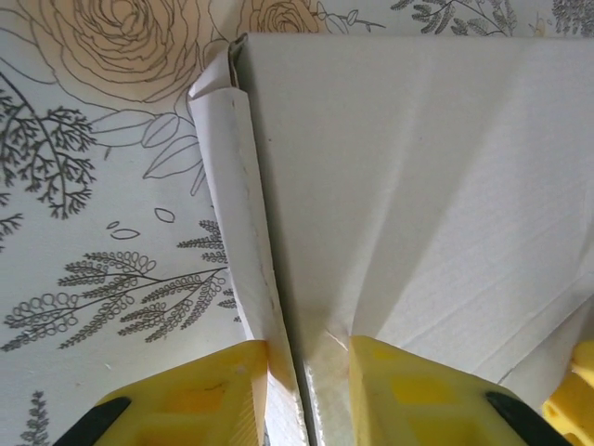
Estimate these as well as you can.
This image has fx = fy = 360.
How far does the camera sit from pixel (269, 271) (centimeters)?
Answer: Roughly 9.2 centimeters.
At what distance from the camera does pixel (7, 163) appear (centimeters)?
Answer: Depth: 7.1 centimeters.
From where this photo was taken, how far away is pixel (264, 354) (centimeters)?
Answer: Estimated at 9.0 centimeters.
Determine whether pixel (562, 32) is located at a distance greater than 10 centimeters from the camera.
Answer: yes
